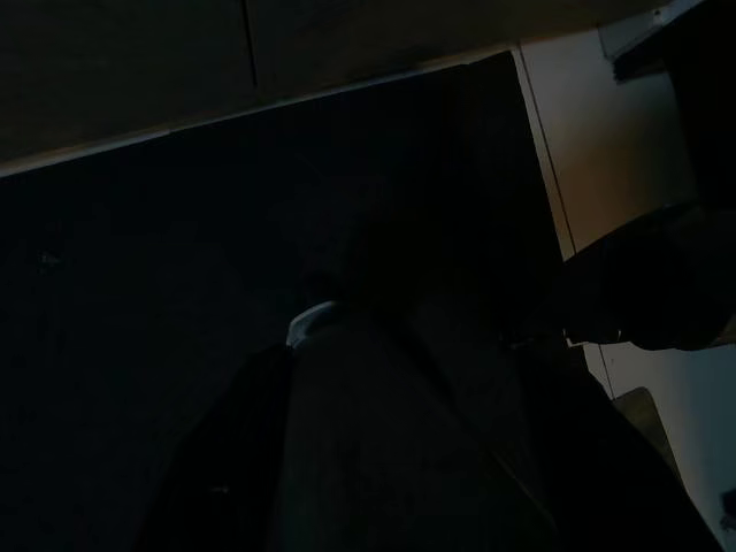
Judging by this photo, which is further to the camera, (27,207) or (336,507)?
(27,207)

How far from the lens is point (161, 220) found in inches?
23.47

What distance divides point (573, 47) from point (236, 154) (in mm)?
507

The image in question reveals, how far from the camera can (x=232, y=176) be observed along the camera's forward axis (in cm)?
60.8

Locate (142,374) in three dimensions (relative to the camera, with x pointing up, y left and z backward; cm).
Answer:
(-12.5, 29.0, -59.3)

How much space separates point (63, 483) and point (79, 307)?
222 millimetres

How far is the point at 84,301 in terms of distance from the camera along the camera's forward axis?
0.586 metres

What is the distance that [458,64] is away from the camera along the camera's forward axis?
24.98 inches

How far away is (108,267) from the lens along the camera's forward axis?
23.14 inches

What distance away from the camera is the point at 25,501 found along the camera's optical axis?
580 millimetres

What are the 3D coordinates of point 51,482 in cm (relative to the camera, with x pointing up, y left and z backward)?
(-25.8, 39.8, -58.3)

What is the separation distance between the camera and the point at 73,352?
58.6cm

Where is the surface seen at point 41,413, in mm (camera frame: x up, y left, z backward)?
(-170, 407, -578)

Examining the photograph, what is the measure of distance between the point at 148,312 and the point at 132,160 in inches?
7.55

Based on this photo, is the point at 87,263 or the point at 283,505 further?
the point at 87,263

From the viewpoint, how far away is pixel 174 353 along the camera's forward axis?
599mm

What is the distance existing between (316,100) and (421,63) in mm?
148

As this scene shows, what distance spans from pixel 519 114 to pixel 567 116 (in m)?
0.086

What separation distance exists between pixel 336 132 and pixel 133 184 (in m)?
0.266

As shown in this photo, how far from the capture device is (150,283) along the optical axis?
23.24 inches

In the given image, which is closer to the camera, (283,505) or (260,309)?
(283,505)
